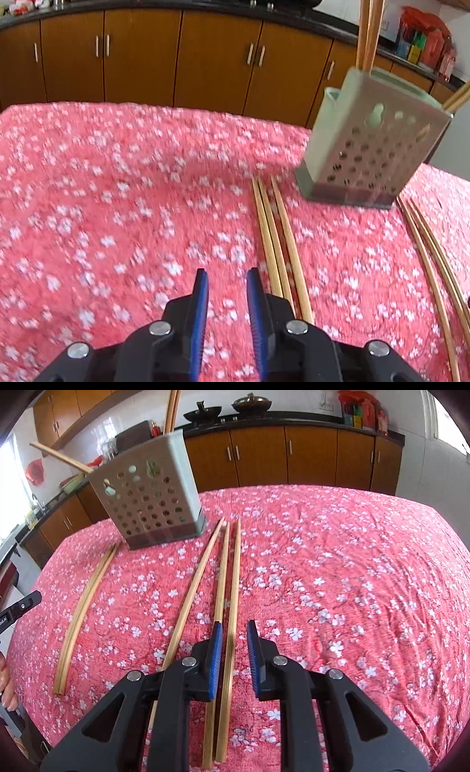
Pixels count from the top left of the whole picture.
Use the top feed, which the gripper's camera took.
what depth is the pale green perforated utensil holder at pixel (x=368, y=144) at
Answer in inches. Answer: 9.1 inches
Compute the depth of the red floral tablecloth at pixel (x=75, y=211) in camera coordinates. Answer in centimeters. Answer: 20.5 centimeters
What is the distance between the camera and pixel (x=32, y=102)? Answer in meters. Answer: 1.188 meters
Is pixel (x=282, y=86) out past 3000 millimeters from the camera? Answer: no
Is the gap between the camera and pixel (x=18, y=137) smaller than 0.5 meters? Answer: yes
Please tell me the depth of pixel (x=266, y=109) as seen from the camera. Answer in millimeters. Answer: 1435 millimeters
